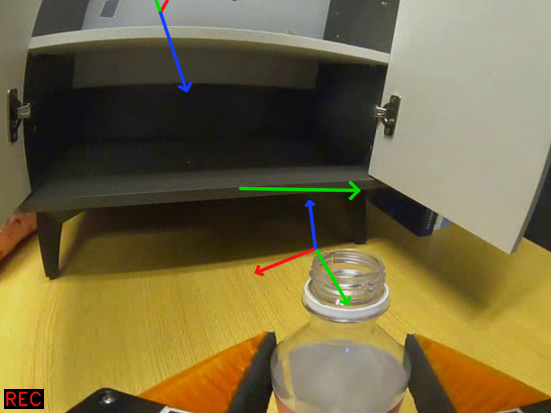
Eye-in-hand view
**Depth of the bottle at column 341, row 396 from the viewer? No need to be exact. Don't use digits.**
ninety-two millimetres

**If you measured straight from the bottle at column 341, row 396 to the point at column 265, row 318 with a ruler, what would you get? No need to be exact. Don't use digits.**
two hundred forty millimetres

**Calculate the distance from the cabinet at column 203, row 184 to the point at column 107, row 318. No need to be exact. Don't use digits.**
two hundred one millimetres

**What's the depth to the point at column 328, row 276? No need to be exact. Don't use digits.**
one hundred two millimetres

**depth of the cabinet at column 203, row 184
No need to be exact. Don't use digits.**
three hundred fifty-two millimetres

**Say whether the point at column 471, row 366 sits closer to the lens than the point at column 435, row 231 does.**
yes

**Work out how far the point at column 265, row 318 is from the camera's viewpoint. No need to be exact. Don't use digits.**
three hundred twenty-two millimetres

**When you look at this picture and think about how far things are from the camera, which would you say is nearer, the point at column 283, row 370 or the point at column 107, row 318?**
the point at column 283, row 370

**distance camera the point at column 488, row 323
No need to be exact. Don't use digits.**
three hundred one millimetres

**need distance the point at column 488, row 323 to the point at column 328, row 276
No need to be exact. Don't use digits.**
three hundred thirty-five millimetres

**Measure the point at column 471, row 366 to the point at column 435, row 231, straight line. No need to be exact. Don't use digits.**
four hundred sixty-one millimetres

